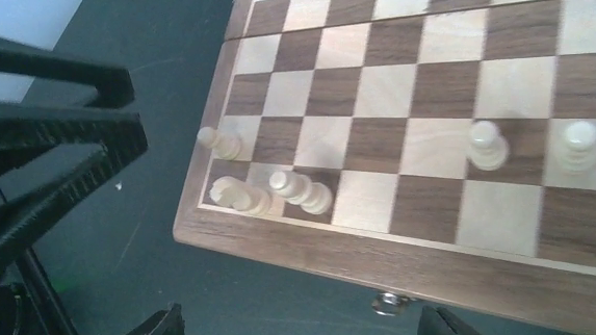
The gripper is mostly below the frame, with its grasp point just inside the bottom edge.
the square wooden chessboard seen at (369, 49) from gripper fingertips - 17.6 cm
